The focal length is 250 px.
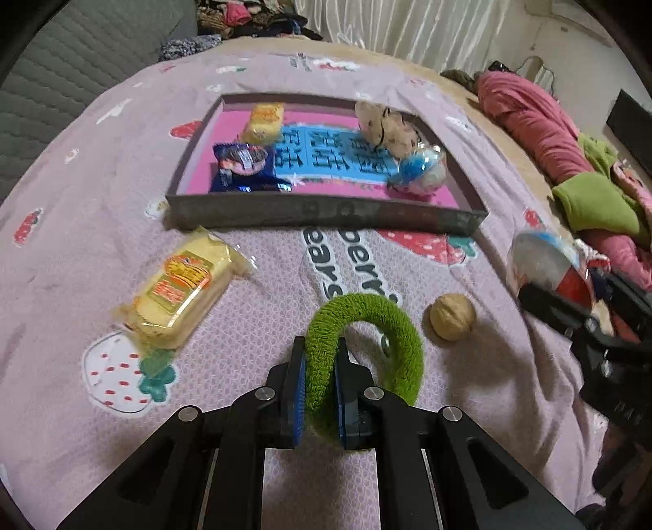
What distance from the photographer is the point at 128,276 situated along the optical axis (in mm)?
146

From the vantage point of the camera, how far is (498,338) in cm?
16.5

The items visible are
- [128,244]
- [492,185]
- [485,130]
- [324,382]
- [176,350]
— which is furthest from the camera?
[485,130]

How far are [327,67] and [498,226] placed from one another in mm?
576

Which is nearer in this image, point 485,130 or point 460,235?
point 460,235

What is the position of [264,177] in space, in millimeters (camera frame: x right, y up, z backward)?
(-47, 83, -192)

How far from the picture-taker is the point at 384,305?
0.129m

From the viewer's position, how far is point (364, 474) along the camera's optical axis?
0.108 metres

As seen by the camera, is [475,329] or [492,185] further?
[492,185]

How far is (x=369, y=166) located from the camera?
0.260 metres

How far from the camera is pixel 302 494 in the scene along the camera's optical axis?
3.90 inches

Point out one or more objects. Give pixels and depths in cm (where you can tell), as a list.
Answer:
- walnut (452, 316): 14.9 cm
- bedspread (82, 253)
- yellow wrapped cake (183, 290): 12.9 cm
- shallow box (326, 214): 19.9 cm
- blue biscuit packet (243, 167): 19.0 cm
- green fuzzy ring (367, 347)

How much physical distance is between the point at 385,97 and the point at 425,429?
52.2 centimetres

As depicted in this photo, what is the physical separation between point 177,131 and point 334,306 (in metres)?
0.315

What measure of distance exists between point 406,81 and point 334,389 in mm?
802

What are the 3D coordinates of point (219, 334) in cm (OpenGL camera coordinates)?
(-6.3, -3.3, -14.3)

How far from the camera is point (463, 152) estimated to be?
0.338 meters

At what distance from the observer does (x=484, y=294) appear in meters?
0.190
